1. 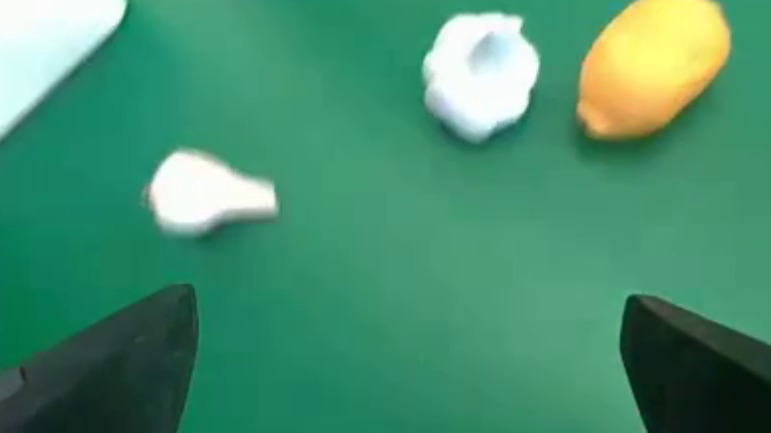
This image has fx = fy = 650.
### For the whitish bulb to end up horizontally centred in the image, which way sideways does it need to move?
Right

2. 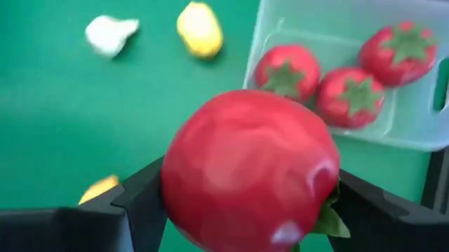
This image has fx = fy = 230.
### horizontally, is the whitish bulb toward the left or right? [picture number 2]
Left

